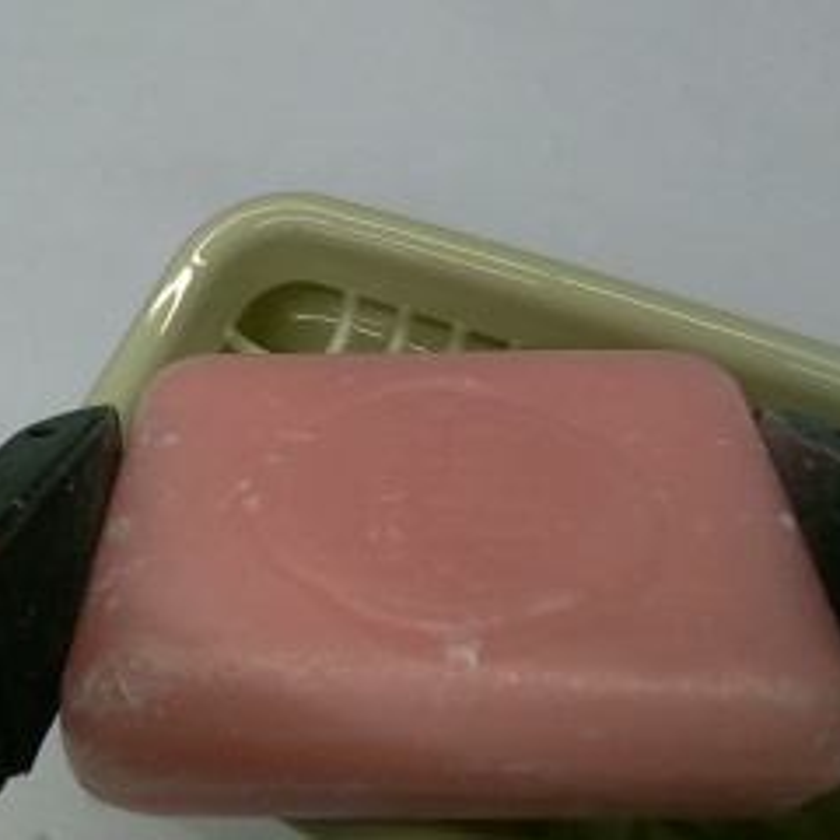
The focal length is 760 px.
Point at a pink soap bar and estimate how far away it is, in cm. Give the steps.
Location: (456, 603)
Edges: (94, 590), (818, 580)
Apparent size = √((818 - 94)² + (590 - 580)²) = 724 px
Real size ≈ 6.8 cm
Depth = focal length · real size / apparent size = 760 · 6.8 / 724 = 7.1 cm
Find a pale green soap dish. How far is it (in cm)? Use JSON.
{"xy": [309, 271], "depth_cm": 13.0}
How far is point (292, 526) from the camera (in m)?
0.074
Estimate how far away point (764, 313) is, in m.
0.143
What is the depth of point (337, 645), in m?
0.066
